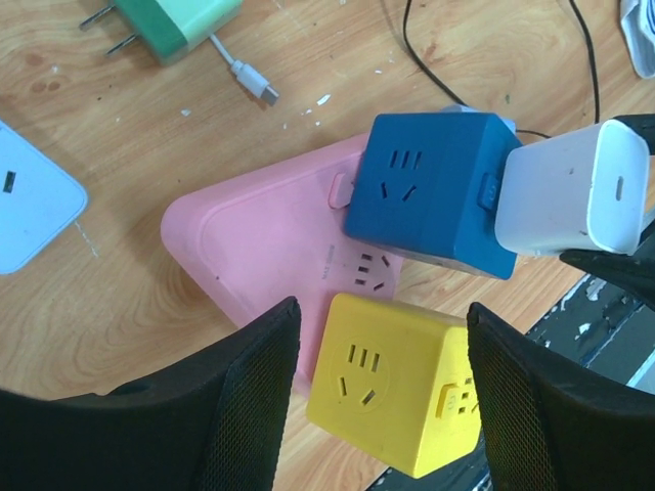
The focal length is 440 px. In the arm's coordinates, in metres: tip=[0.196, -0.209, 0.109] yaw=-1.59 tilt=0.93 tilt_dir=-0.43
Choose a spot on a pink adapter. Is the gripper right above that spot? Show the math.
Pink adapter: pixel (256, 240)
Where the gripper would land: (326, 285)
Error right in the image: about -0.032 m
Error up in the image: about 0.020 m
Image right, in the arm's axes = (cos(yaw), sin(yaw)) = (cos(-1.59), sin(-1.59)) = (-0.019, -1.000)
Image up, in the arm's axes = (-sin(yaw), cos(yaw)) = (1.000, -0.019)
Move = error right * image right + error up * image up = -0.032 * (-0.019, -1.000) + 0.020 * (1.000, -0.019) = (0.021, 0.032) m
New position = tip + move = (0.196, -0.209) + (0.021, 0.032) = (0.217, -0.177) m
Length of the move = sqrt(0.021^2 + 0.032^2) = 0.038 m
Lined up (within 0.02 m)? 0.038 >= 0.02, so no
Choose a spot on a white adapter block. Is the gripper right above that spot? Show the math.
White adapter block: pixel (572, 196)
Where the gripper would land: (326, 285)
Error right in the image: about 0.048 m
Error up in the image: about 0.037 m
Image right, in the arm's axes = (cos(yaw), sin(yaw)) = (cos(-1.59), sin(-1.59)) = (-0.019, -1.000)
Image up, in the arm's axes = (-sin(yaw), cos(yaw)) = (1.000, -0.019)
Move = error right * image right + error up * image up = 0.048 * (-0.019, -1.000) + 0.037 * (1.000, -0.019) = (0.036, -0.049) m
New position = tip + move = (0.196, -0.209) + (0.036, -0.049) = (0.232, -0.258) m
Length of the move = sqrt(0.036^2 + (-0.049)^2) = 0.061 m
Lined up (within 0.02 m)? 0.061 >= 0.02, so no
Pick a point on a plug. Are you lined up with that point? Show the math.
Plug: pixel (172, 25)
Where the gripper would land: (326, 285)
Error right in the image: about -0.061 m
Error up in the image: about 0.106 m
Image right, in the arm's axes = (cos(yaw), sin(yaw)) = (cos(-1.59), sin(-1.59)) = (-0.019, -1.000)
Image up, in the arm's axes = (-sin(yaw), cos(yaw)) = (1.000, -0.019)
Move = error right * image right + error up * image up = -0.061 * (-0.019, -1.000) + 0.106 * (1.000, -0.019) = (0.107, 0.059) m
New position = tip + move = (0.196, -0.209) + (0.107, 0.059) = (0.303, -0.150) m
Length of the move = sqrt(0.107^2 + 0.059^2) = 0.122 m
Lined up (within 0.02 m)? 0.122 >= 0.02, so no
